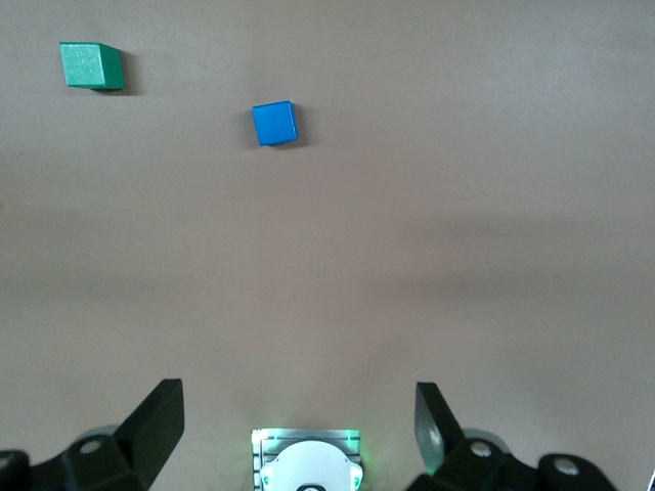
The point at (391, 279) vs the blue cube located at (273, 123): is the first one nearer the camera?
no

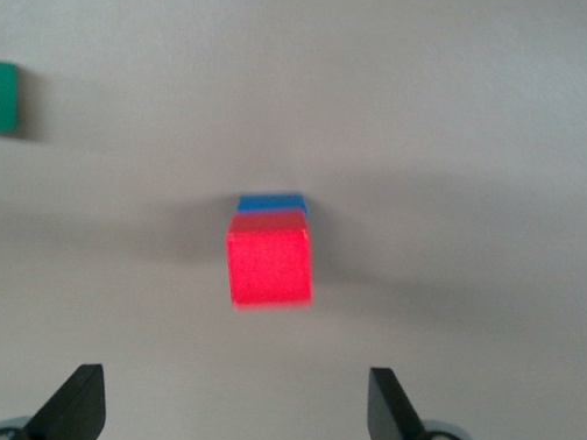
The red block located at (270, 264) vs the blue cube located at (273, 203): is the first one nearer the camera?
yes

